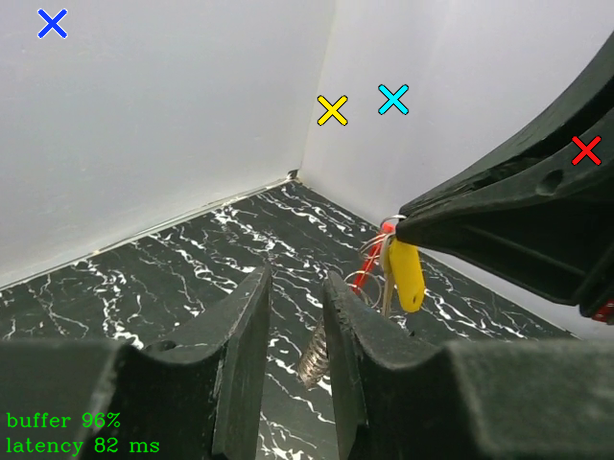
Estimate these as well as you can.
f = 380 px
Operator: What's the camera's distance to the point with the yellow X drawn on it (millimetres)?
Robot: The point with the yellow X drawn on it sits 862 millimeters from the camera.
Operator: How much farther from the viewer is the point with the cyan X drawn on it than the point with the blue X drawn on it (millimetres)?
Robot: Taking the point with the blue X drawn on it as the reference, the point with the cyan X drawn on it is farther away by 317 millimeters.
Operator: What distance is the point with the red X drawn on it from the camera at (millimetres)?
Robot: The camera sees the point with the red X drawn on it at a depth of 110 millimeters.
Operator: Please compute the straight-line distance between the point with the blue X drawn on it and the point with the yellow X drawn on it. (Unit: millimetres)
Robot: The estimated distance from the point with the yellow X drawn on it to the point with the blue X drawn on it is 560 millimeters.
